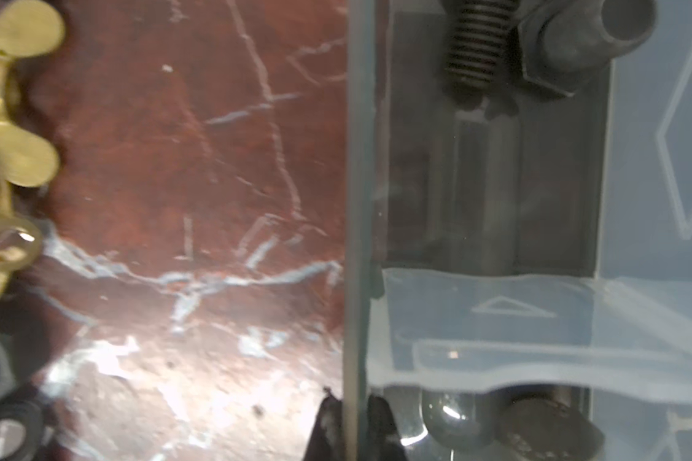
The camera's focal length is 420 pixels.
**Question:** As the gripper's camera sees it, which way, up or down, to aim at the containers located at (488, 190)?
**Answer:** Up.

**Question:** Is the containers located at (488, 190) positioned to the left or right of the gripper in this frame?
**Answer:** Right.

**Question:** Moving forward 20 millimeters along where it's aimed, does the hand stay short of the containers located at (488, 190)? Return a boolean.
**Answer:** True

